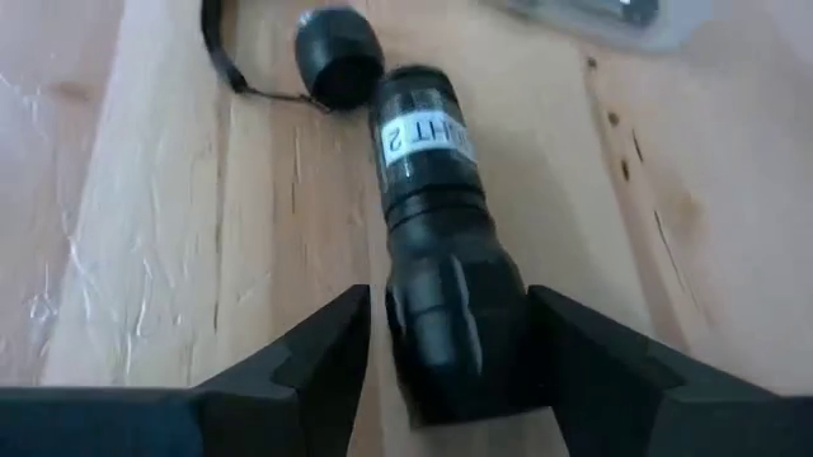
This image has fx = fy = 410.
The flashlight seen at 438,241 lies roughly 0.8 inches from the fingertips.
